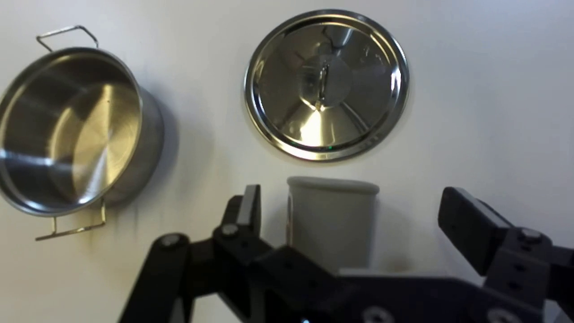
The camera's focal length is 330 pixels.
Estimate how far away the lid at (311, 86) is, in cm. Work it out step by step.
True size ≈ 10.0 cm
Edges: (245, 94), (408, 76)
Size in the image = sqrt((408 - 245)^2 + (94 - 76)^2) = 164 px
Depth = focal length * true size / size in the image = 330 * 10.0 / 164 = 20.1 cm
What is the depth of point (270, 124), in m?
0.203
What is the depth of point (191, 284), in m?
0.107
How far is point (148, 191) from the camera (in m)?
0.212
